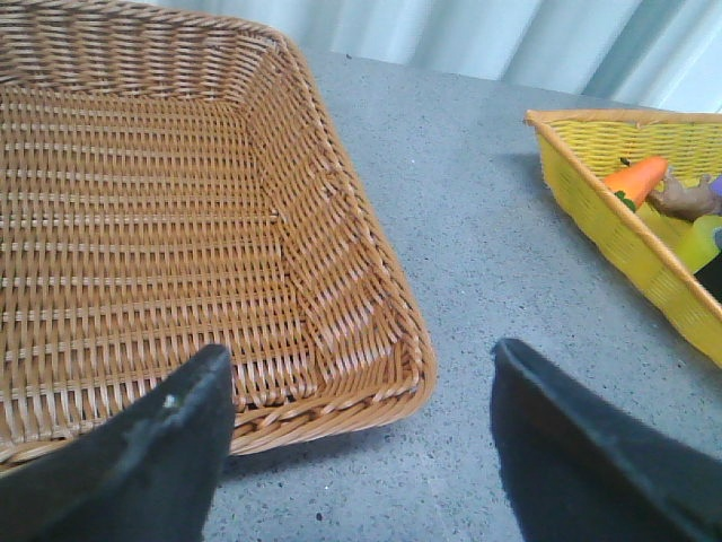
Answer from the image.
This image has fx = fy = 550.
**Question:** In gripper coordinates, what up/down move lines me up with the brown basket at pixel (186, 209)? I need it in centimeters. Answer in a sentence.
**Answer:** The up/down offset of the brown basket at pixel (186, 209) from the tool axis, in the gripper's frame, is 2.7 cm down.

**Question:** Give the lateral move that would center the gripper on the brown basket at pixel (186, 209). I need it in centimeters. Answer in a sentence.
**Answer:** The left/right displacement of the brown basket at pixel (186, 209) relative to the tool tip is 10.6 cm left.

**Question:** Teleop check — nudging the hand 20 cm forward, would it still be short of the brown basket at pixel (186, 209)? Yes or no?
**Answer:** Yes

